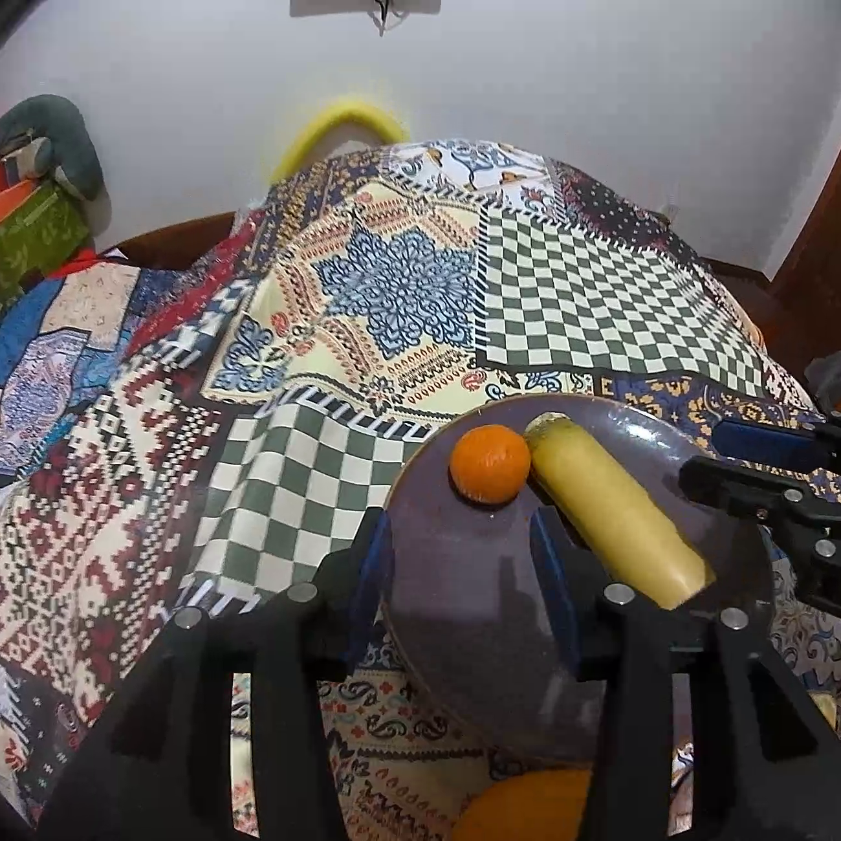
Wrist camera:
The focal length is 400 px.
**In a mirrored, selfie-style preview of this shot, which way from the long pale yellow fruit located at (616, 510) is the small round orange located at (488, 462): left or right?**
right

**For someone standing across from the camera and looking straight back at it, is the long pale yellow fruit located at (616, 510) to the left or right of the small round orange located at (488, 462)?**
left

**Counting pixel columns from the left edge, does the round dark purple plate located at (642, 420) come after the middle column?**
yes

